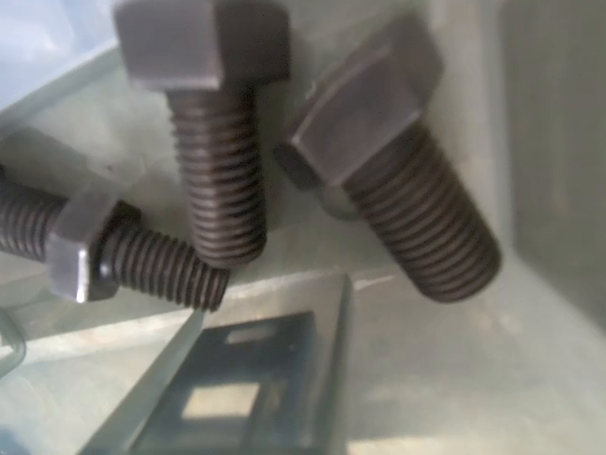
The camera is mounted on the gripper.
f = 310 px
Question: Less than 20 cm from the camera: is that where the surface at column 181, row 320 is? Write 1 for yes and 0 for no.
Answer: 1

